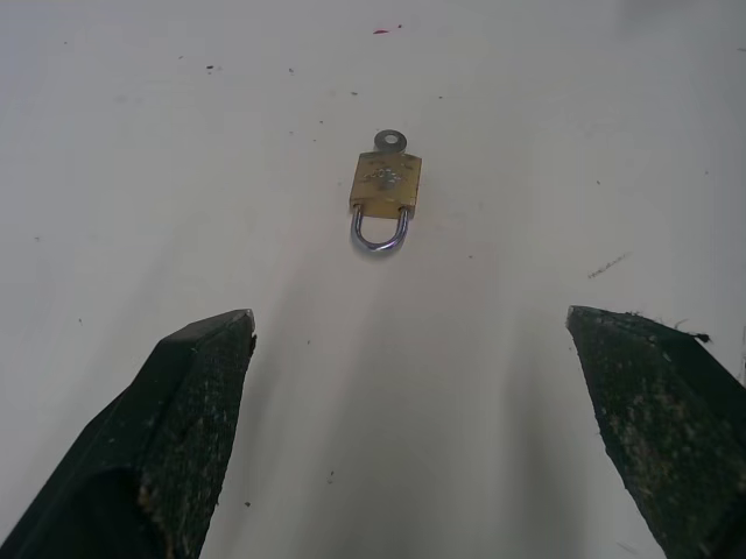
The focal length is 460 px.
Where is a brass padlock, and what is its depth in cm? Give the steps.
Pixel: (387, 175)
Edges: (352, 185), (416, 196)
Size in pixels = √((416 - 352)² + (196 - 185)²) = 65 px
True size ≈ 2.3 cm
Distance from the camera = focal length × true size / size in pixels = 460 × 2.3 / 65 = 16.3 cm
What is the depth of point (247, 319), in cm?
10.2
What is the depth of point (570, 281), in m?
0.154
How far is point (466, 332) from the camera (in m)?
0.149
